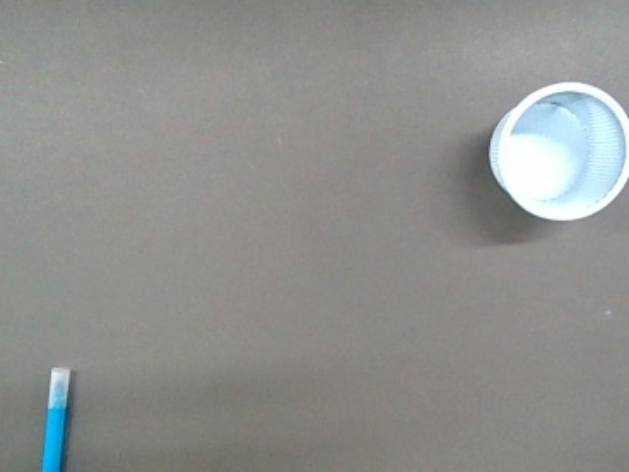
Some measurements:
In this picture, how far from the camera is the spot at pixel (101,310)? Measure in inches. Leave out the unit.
23.1
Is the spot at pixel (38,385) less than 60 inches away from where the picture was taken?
yes
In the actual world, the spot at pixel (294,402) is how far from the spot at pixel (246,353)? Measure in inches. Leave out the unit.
2.4
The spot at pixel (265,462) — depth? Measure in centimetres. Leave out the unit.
58.4
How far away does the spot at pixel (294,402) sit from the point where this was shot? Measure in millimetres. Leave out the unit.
575
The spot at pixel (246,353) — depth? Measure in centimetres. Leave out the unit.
57.6
